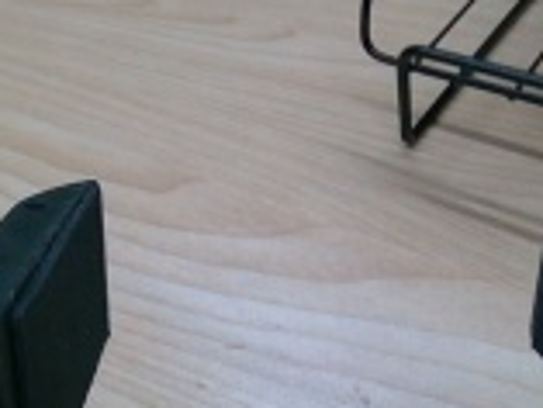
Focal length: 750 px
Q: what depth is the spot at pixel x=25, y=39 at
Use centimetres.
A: 36.7 centimetres
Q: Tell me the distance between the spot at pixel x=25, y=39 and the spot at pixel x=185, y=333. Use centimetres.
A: 20.4 centimetres
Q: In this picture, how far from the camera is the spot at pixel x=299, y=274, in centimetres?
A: 24.1 centimetres
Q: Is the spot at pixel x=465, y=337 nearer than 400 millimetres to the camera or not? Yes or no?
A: Yes
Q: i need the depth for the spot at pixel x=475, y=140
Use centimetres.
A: 27.3 centimetres
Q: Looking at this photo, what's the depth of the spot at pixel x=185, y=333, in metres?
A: 0.232 metres
